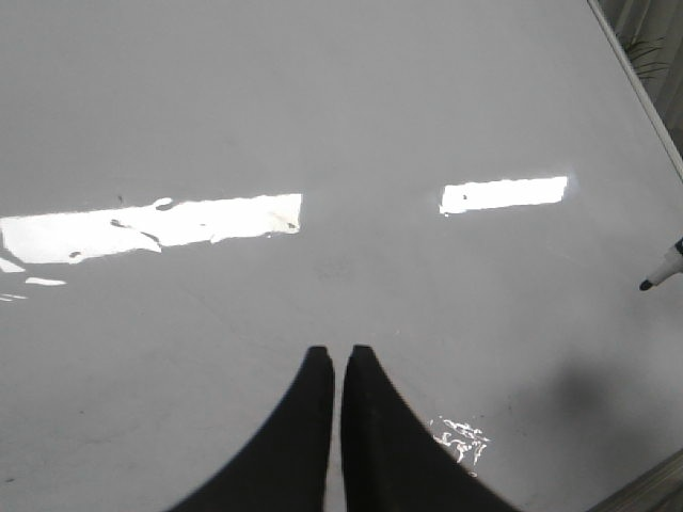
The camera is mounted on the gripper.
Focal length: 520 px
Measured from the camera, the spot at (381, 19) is 38.6 centimeters away.
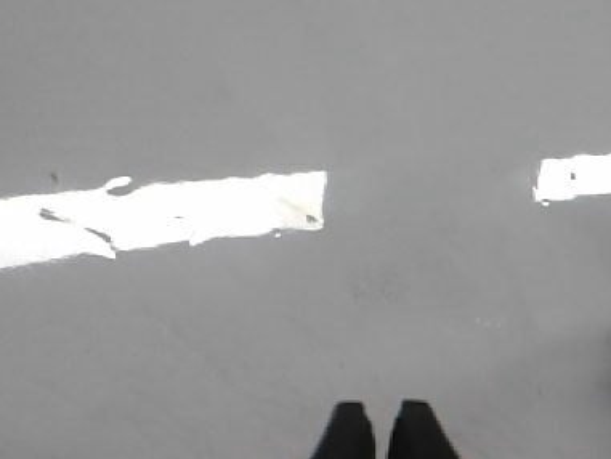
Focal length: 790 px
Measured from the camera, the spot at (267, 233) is 28.2 centimeters away.
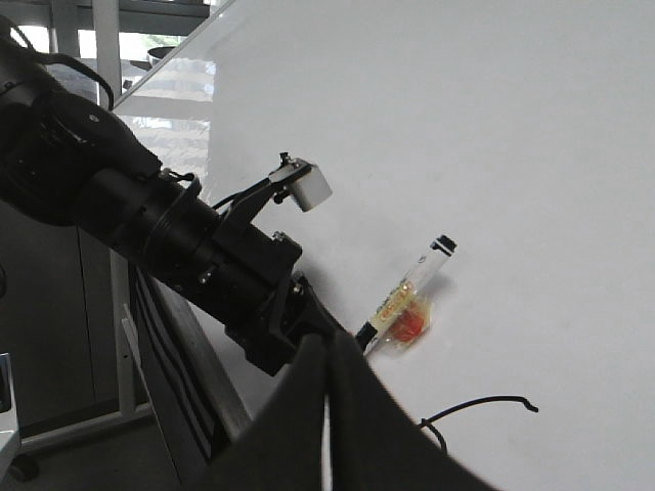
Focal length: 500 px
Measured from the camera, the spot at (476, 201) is 39.1 centimeters away.
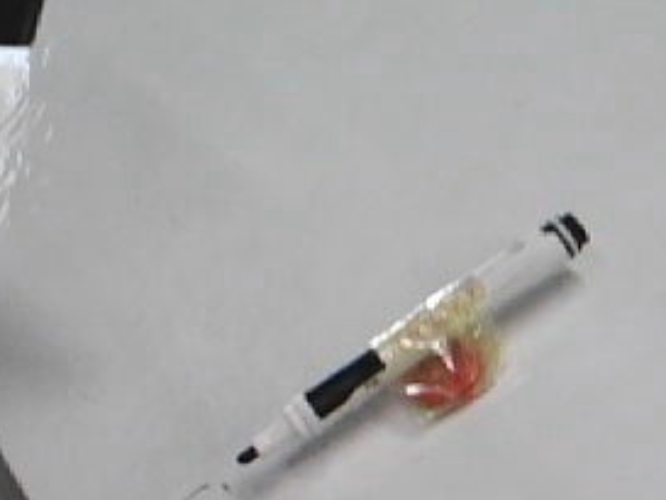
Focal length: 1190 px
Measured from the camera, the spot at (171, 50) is 60.8 centimeters away.
